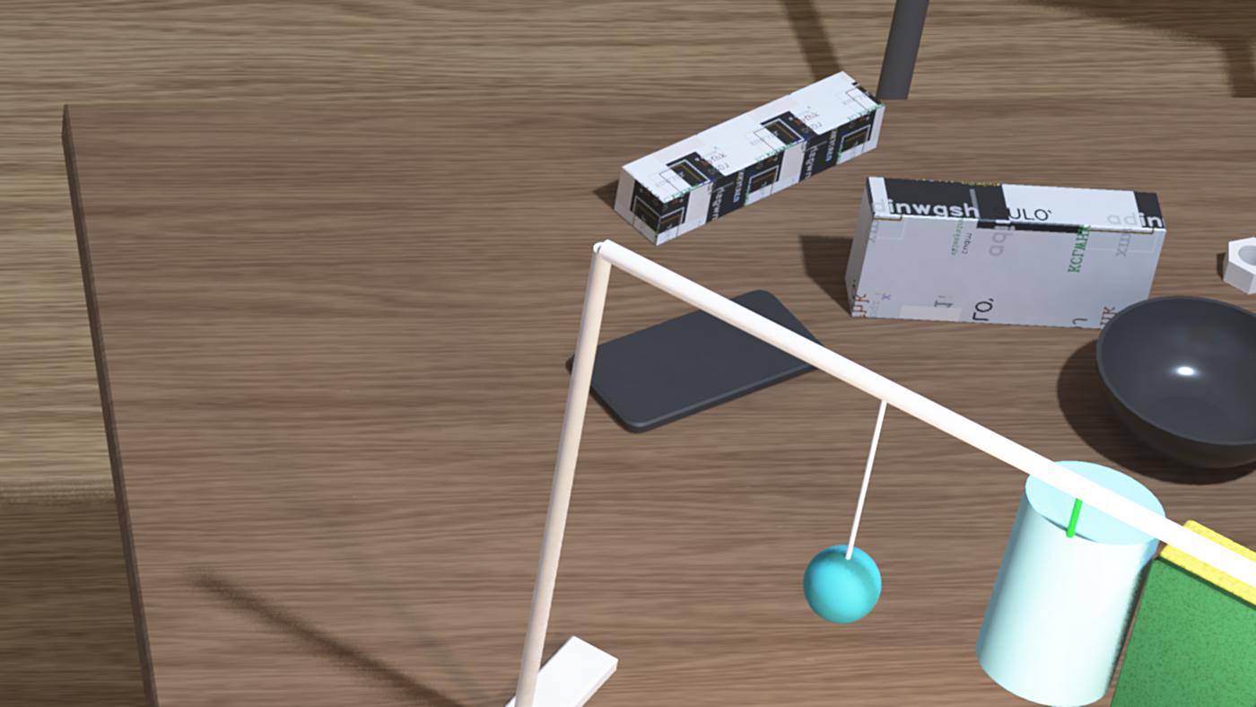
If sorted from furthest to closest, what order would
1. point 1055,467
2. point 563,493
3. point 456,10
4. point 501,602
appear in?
point 456,10 → point 501,602 → point 563,493 → point 1055,467

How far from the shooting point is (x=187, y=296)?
2.896 metres

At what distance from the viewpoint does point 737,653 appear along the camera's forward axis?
273.1 cm

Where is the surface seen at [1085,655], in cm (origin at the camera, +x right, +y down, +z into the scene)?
(22.7, 15.0, 239.5)

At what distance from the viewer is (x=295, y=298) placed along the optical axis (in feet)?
9.543

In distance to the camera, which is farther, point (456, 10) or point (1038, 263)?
point (456, 10)

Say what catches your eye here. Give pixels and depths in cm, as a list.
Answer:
- mug (1066, 592): 237.4 cm
- ball (841, 584): 244.1 cm

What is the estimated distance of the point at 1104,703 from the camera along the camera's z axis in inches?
107.93

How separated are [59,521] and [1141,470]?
1.194 meters

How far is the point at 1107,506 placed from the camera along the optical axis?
2.329 m

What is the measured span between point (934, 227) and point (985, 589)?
24.9 centimetres

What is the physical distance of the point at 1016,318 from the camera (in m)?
2.980

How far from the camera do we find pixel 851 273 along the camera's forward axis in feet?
9.756

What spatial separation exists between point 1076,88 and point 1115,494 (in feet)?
6.995

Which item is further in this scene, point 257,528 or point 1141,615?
point 257,528

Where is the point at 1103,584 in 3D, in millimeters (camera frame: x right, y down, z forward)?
(234, 113, 2371)

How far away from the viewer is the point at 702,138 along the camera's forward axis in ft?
9.914

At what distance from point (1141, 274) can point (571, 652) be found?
488 millimetres
